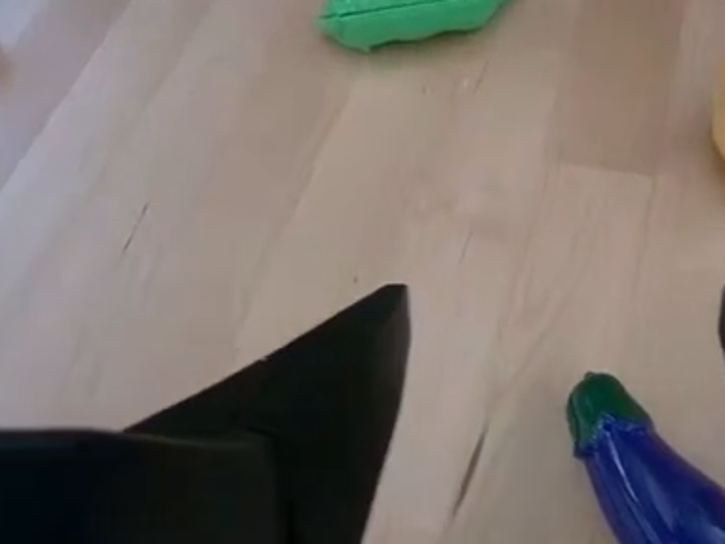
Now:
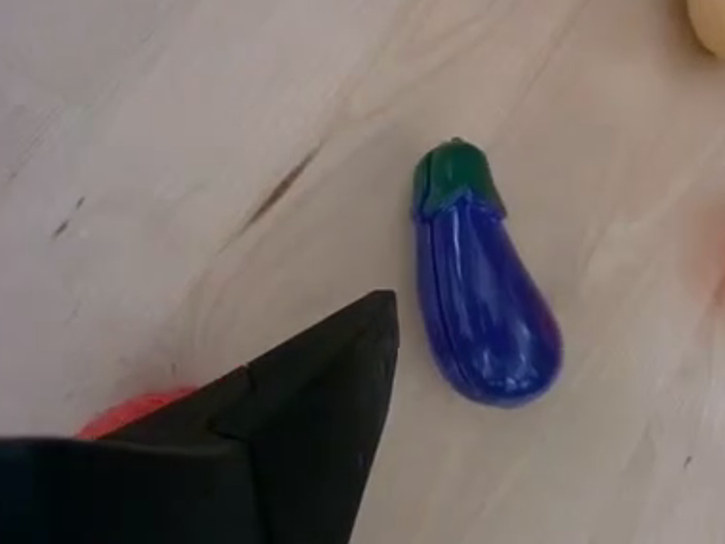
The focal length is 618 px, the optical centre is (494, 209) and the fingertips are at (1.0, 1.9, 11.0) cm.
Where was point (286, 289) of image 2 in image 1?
out of view
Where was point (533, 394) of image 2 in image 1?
out of view
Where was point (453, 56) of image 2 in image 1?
[562, 301]
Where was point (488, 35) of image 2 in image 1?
[582, 272]
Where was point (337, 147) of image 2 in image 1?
[502, 412]
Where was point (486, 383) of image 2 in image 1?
out of view
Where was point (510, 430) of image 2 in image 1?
out of view
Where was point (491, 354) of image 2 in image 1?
out of view
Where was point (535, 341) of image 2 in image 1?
out of view
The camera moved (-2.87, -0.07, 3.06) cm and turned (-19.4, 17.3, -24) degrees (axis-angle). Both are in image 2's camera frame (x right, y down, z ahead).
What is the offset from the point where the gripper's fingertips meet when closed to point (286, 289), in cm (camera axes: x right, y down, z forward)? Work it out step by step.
In image 1: out of view, so can't triangulate
Estimated depth ≈ 15.9 cm
Right of the camera = (x - centre x) × depth / focal length = (286 - 494) × 15.9 / 618 = -5.4 cm
Down from the camera = (y - centre y) × depth / focal length = (289 - 209) × 15.9 / 618 = 2.1 cm
Offset = (right, down, depth) - fingertips = (-5.4, 2.1, 15.9) - (1.0, 1.9, 11.0) = (-6.4, 0.2, 4.9) cm
Between the fingers? no
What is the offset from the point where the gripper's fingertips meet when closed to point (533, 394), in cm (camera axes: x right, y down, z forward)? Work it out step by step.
In image 1: out of view, so can't triangulate
Estimated depth ≈ 15.2 cm
Right of the camera = (x - centre x) × depth / focal length = (533 - 494) × 15.2 / 618 = 1.0 cm
Down from the camera = (y - centre y) × depth / focal length = (394 - 209) × 15.2 / 618 = 4.6 cm
Offset = (right, down, depth) - fingertips = (1.0, 4.6, 15.2) - (1.0, 1.9, 11.0) = (0.0, 2.7, 4.2) cm
Between the fingers? no
